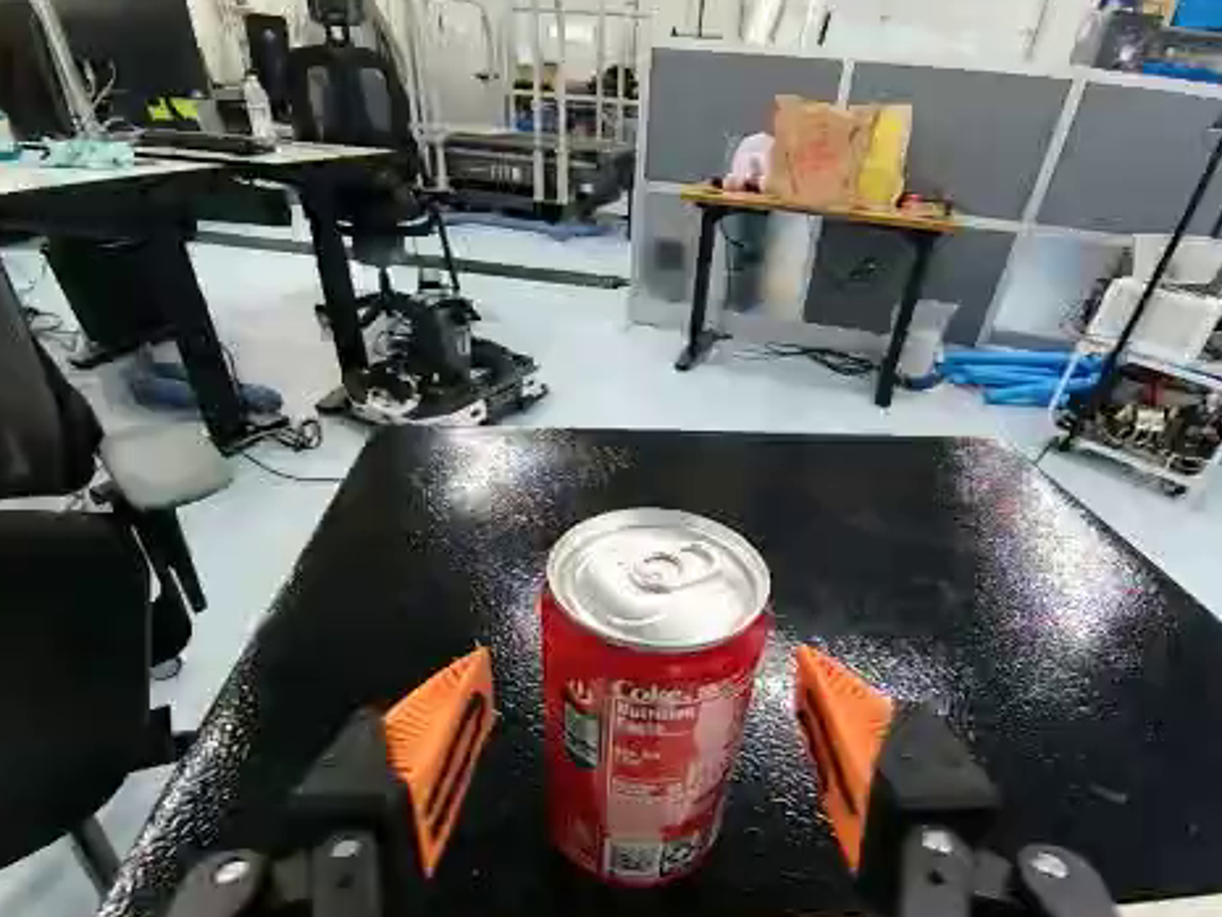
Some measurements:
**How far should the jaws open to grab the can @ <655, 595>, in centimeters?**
5.1 centimeters

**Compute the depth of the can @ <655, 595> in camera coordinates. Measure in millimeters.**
146 millimeters

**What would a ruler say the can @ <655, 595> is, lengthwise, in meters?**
0.112 meters

